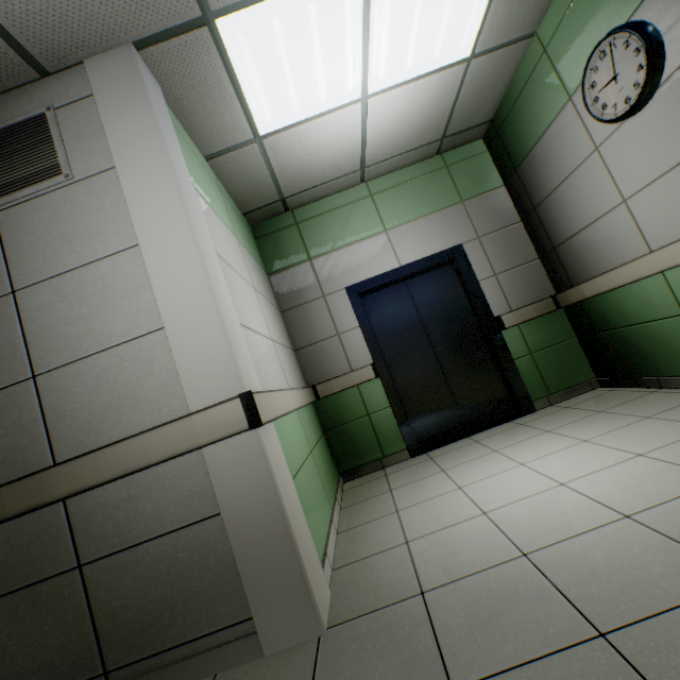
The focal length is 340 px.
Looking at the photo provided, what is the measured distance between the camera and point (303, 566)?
1.58 meters

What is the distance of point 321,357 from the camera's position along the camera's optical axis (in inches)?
159

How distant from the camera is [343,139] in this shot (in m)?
3.39

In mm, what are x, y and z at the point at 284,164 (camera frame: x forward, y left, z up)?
(3414, 560, 1766)

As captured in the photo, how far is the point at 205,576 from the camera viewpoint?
1.62 meters

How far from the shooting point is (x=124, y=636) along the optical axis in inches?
63.0

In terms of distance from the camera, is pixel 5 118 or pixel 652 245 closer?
pixel 5 118

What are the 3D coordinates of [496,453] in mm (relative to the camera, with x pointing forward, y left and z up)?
(2980, -1374, -992)

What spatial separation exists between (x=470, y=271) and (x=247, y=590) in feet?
12.2

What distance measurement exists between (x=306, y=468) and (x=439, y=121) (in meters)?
3.72

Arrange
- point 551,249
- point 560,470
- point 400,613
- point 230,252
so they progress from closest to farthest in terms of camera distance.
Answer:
point 400,613 → point 560,470 → point 230,252 → point 551,249

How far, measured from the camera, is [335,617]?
1.62 m

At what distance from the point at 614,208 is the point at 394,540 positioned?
316 centimetres

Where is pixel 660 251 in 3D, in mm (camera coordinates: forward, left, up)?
(2566, -2418, 670)

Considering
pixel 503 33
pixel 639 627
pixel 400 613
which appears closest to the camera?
pixel 639 627

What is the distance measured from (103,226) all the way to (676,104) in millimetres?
3579

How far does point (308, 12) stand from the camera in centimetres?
216

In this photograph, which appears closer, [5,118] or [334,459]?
[5,118]

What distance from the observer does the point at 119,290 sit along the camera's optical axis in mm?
1814

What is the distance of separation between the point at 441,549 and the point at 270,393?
128cm

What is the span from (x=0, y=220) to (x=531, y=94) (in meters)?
4.32

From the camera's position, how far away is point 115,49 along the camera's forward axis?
197 cm

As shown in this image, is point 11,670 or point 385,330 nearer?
point 11,670
